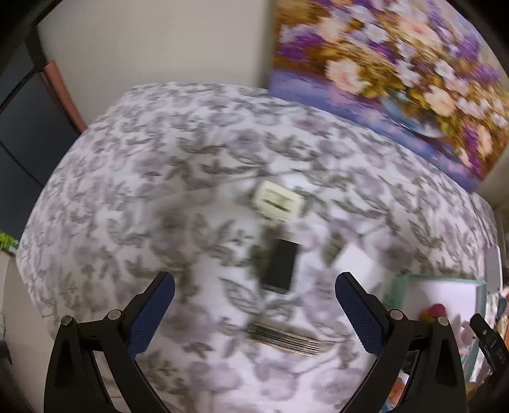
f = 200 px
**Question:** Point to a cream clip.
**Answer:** (278, 202)

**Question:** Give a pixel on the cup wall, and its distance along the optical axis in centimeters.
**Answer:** Cup wall not visible

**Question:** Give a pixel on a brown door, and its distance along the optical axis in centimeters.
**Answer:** No brown door in this image

